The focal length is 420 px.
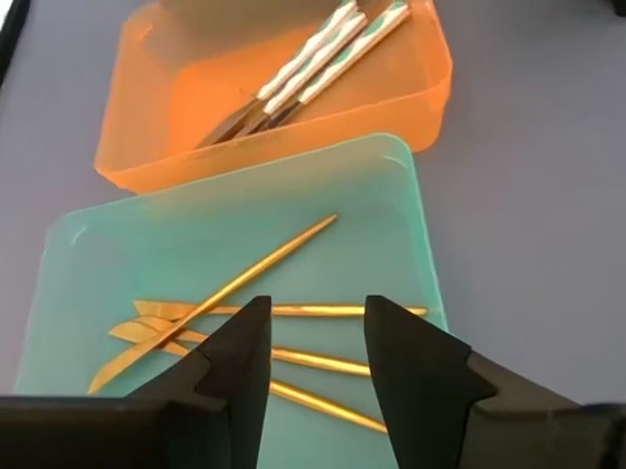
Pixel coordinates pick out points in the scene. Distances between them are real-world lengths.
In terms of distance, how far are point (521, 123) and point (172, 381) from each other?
296mm

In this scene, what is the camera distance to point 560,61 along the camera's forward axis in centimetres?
30.4

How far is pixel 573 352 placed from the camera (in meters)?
0.228

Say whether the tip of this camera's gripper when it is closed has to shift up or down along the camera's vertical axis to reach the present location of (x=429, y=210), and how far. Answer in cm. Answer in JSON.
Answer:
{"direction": "up", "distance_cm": 3.6}

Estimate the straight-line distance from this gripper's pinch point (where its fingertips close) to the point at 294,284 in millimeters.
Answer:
175

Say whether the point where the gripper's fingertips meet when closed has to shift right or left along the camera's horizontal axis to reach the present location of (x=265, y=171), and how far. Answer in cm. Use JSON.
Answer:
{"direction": "left", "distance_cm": 3.0}

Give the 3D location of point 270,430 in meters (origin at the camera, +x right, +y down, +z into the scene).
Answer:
(-0.026, 0.117, 0.247)

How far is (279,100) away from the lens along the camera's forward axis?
35.3 cm

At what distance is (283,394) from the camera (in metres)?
0.252

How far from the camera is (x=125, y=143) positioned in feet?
1.082

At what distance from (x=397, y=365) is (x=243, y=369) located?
0.034 m

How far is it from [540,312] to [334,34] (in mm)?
264

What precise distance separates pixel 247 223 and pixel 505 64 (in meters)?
0.219

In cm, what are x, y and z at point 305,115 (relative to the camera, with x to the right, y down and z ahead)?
(-0.7, -9.7, 34.6)

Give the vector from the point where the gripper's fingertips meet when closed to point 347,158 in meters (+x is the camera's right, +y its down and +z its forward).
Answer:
(0.019, -0.065, 0.144)

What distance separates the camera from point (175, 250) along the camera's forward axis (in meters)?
0.324

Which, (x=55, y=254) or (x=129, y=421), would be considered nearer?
(x=129, y=421)

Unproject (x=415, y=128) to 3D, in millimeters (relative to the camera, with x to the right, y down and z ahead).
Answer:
(64, -67, 273)

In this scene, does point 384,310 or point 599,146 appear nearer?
point 384,310

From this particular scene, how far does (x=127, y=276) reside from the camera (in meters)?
0.328

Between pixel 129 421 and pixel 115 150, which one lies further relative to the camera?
pixel 115 150

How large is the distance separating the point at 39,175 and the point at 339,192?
33.5cm

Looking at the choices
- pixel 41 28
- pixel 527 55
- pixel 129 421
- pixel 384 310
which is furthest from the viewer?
pixel 41 28

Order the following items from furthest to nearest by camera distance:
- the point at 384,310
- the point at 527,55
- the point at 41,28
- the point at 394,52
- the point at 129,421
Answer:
1. the point at 41,28
2. the point at 394,52
3. the point at 527,55
4. the point at 384,310
5. the point at 129,421

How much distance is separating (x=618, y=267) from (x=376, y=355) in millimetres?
208

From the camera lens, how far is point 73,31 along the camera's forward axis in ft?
1.699

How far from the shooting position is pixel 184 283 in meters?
0.309
